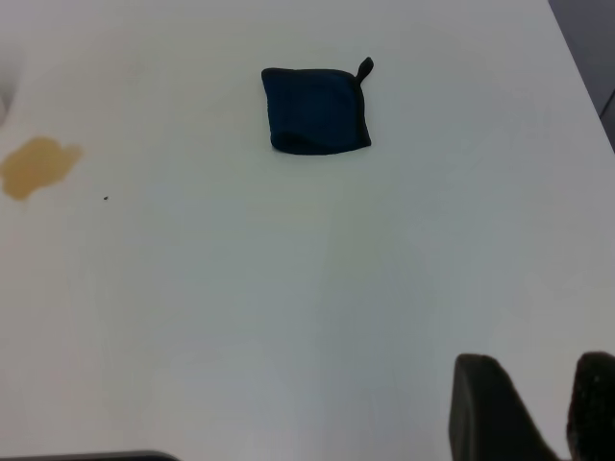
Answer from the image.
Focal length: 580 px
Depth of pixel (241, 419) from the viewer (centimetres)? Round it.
Approx. 46 cm.
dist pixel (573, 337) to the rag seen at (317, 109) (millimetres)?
Approx. 335 mm.
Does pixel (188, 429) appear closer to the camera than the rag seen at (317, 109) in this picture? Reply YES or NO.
YES.
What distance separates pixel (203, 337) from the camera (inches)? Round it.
Approx. 20 in.
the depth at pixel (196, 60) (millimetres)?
Approx. 689 mm.
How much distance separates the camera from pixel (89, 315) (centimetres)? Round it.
Approx. 51 cm.
